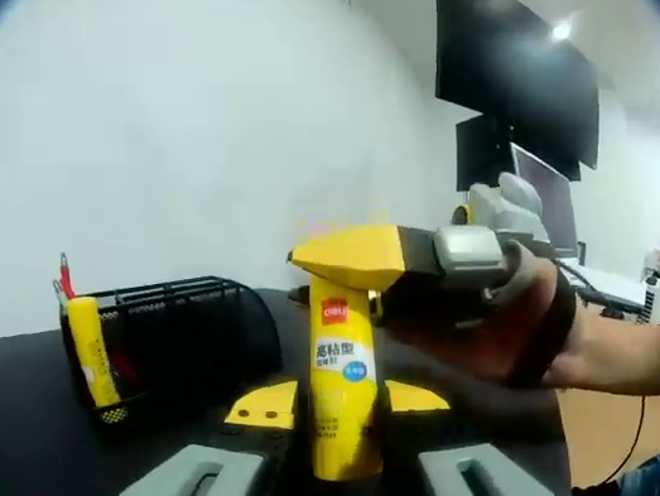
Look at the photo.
**Tell me which of the yellow glue stick at (342,384) and the white wall at (178,125) sits nearer to the lens. Answer in a sentence.**
I'd say the yellow glue stick.

**Tell me whether the spot at (364,230) is closer to the camera than the spot at (360,56).**
Yes.

**What distance separates the spot at (332,278) from the camera? Measure in centimetres. Tell me briefly.**
Roughly 11.8 cm.

**Quick one: how much further out is the spot at (444,143) than the spot at (250,248)? Measure in centimetres. Tell me briefly.**
Close to 135.9 cm.

**Please determine how far apart the spot at (444,143) and the spot at (364,230) are. Measure in centimetres. Answer in a sentence.**
My estimate is 241.8 cm.

**Find the depth of the spot at (495,331). Measure in centimetres. Answer in a sentence.**
The camera is 14.2 cm from the spot at (495,331).

